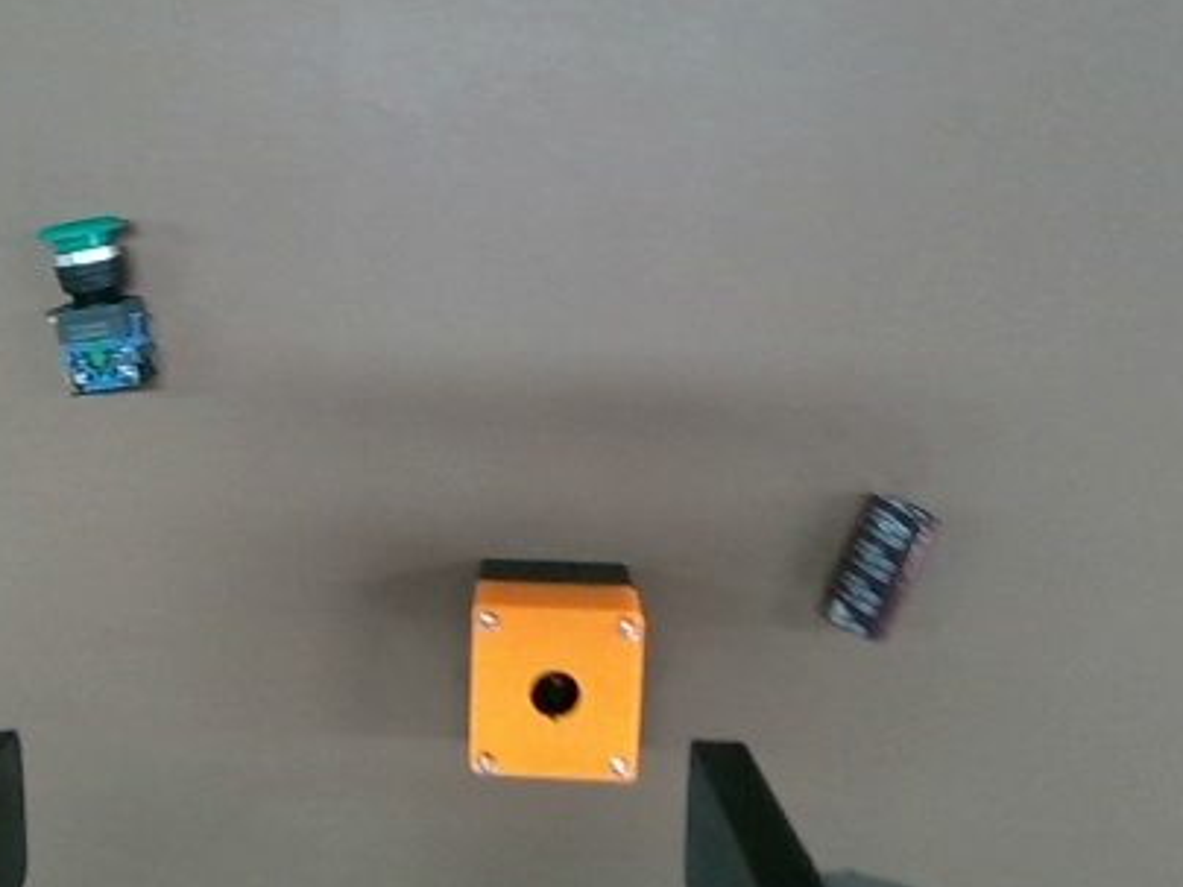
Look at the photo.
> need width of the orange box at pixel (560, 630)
Approximately 0.073 metres.
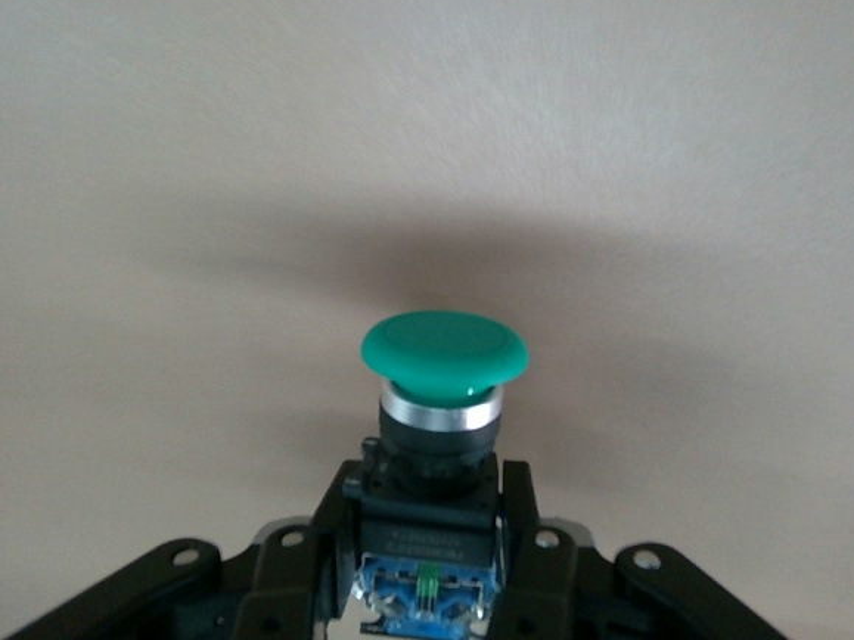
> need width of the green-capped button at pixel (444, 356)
Approximately 0.038 metres.
